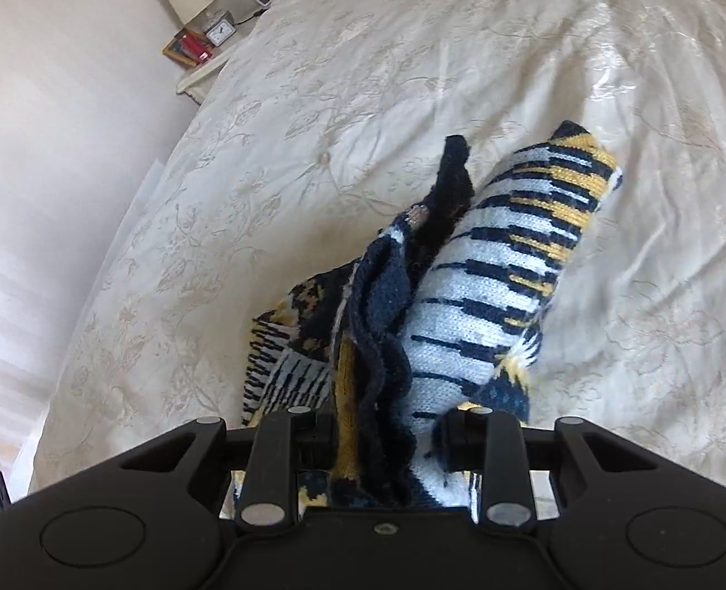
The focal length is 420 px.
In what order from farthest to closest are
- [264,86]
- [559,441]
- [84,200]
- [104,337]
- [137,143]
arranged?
[137,143]
[84,200]
[264,86]
[104,337]
[559,441]

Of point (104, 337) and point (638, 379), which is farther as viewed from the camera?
point (104, 337)

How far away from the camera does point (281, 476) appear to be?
69mm

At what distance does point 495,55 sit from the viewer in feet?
1.400

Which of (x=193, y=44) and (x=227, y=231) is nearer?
(x=227, y=231)

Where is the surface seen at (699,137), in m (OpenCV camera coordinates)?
(0.275, -0.132, 0.242)

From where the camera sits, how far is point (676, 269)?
0.220 metres

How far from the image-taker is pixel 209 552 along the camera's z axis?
0.047 m

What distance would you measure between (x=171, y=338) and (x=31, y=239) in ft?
3.746

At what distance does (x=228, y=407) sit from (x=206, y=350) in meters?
0.086

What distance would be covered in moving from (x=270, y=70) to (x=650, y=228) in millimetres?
751

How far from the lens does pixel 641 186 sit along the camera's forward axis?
0.854 ft

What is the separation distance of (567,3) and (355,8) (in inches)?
18.09

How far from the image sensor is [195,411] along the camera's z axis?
42.4 cm

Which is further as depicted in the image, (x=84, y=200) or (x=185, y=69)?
(x=185, y=69)

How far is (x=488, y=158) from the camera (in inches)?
14.13

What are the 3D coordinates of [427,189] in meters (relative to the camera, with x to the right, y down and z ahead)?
(0.060, -0.099, 0.380)

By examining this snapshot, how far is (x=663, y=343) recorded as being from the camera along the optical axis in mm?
210

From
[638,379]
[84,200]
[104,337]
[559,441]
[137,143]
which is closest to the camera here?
[559,441]

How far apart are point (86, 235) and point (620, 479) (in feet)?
5.502

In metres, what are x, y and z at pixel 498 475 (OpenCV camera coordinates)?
(0.024, 0.032, 0.066)

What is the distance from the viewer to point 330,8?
0.780 meters

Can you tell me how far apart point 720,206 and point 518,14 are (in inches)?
15.44
